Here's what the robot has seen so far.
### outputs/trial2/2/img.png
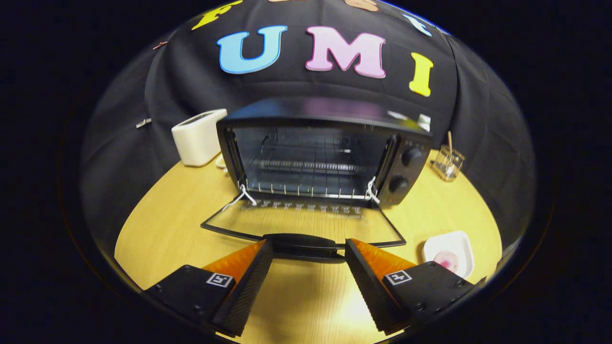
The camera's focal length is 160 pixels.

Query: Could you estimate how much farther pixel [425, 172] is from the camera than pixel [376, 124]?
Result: 24.1 cm.
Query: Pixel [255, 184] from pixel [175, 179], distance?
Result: 29.1 cm.
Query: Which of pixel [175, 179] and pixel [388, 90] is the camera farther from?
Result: Pixel [388, 90].
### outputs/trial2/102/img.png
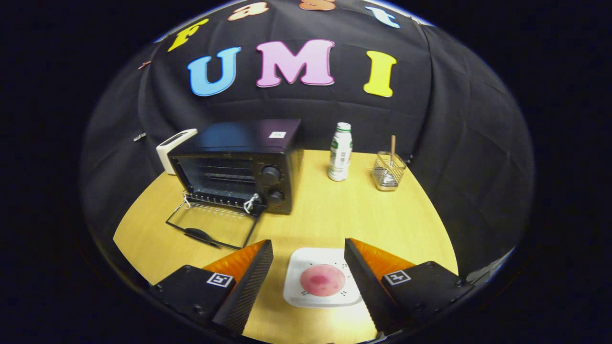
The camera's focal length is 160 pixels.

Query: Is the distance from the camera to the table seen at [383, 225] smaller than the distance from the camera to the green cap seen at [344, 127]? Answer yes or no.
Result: Yes.
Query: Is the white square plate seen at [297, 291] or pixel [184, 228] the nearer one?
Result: The white square plate seen at [297, 291].
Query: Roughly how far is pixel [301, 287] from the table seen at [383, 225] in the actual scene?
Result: 25.4 cm.
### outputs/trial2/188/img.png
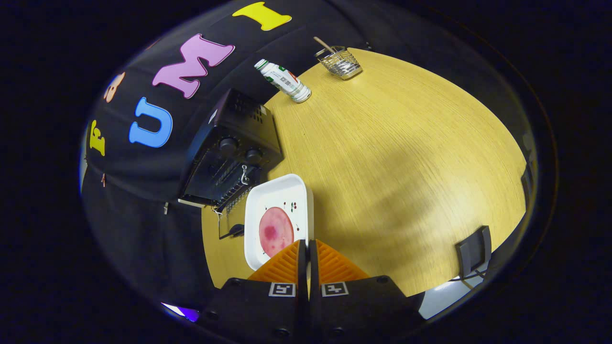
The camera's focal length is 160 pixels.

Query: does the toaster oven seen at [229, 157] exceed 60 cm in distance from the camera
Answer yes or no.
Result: No.
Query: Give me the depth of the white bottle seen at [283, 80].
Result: 32.8 cm.
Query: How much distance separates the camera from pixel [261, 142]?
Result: 30.6 cm.
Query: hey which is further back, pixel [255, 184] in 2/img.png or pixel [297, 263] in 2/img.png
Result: Pixel [255, 184] in 2/img.png.
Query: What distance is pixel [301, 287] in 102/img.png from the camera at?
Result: 21.6 cm.
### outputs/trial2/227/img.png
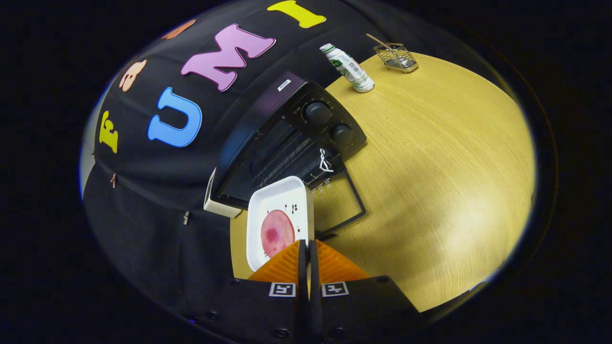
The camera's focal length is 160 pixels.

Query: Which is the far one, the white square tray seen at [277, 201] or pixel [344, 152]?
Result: Pixel [344, 152].
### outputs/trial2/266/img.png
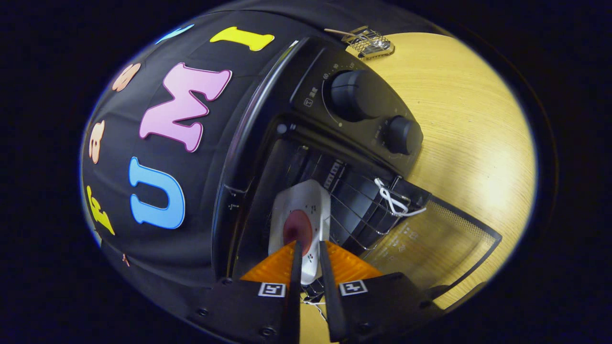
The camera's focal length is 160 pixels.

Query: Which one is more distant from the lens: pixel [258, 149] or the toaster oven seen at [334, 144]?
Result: The toaster oven seen at [334, 144].
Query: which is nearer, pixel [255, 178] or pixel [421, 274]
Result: Pixel [255, 178].
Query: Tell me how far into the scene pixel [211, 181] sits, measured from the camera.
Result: 50.4 cm.
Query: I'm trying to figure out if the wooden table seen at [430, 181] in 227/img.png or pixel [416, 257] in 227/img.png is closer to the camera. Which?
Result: Pixel [416, 257] in 227/img.png.
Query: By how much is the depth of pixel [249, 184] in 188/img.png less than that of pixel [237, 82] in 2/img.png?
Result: 12.9 cm.
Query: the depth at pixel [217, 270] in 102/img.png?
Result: 7.4 cm.
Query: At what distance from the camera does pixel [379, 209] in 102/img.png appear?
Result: 38.8 cm.
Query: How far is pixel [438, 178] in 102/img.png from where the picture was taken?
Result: 70.6 cm.
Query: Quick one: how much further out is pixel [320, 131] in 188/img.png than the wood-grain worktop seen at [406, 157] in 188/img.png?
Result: 12.2 cm.
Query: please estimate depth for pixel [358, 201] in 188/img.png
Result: 24.3 cm.
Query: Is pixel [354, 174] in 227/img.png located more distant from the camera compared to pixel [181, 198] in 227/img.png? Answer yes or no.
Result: No.
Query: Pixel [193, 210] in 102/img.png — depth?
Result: 34.9 cm.
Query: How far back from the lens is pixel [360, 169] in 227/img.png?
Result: 29.0 cm.
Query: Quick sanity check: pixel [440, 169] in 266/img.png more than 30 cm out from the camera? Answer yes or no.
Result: No.
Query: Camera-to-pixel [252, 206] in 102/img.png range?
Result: 33.7 cm.
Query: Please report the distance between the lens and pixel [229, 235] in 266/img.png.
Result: 9.1 cm.
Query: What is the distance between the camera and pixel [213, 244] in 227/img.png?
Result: 66.9 cm.
